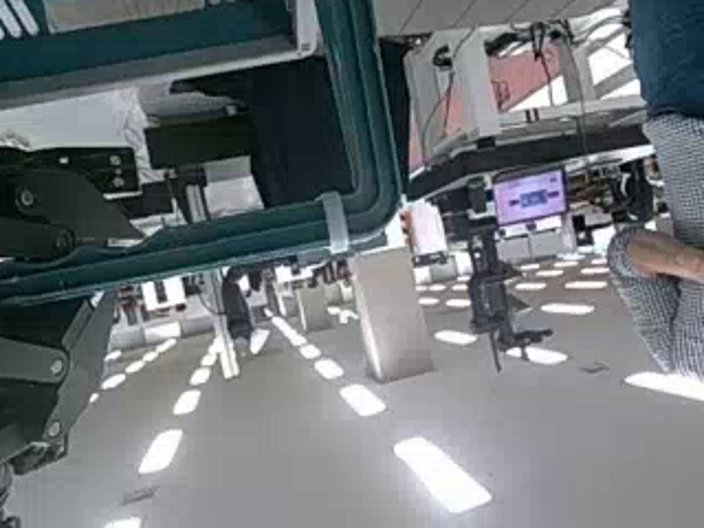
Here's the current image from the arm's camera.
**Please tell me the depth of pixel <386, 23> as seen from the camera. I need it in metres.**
It's roughly 0.674 m from the lens.

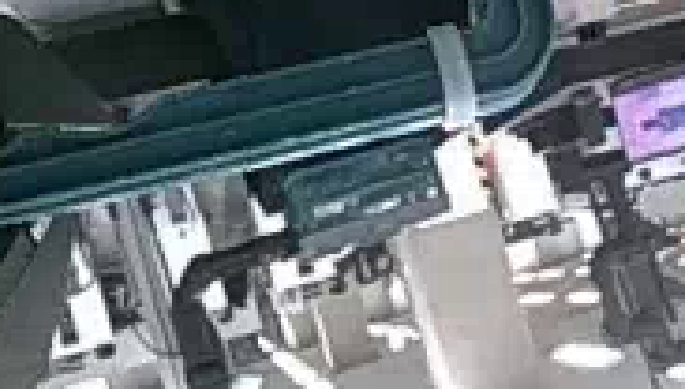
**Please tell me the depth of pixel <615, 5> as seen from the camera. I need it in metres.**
It's roughly 1.958 m from the lens.

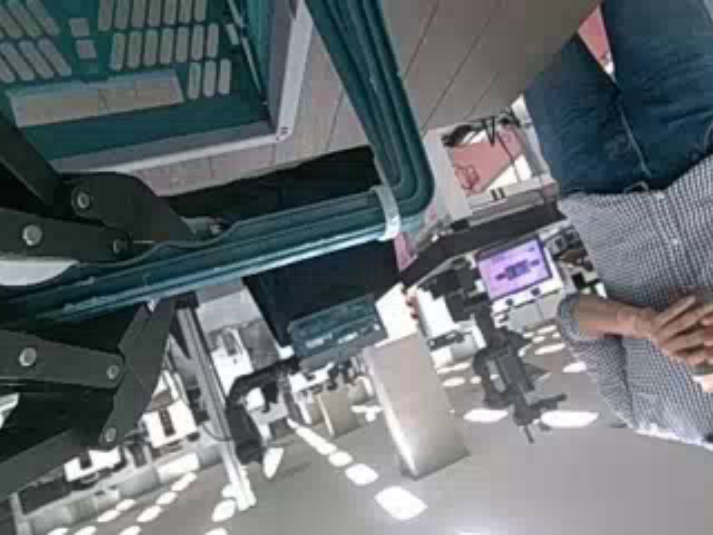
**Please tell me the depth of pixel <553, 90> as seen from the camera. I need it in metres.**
It's roughly 0.989 m from the lens.

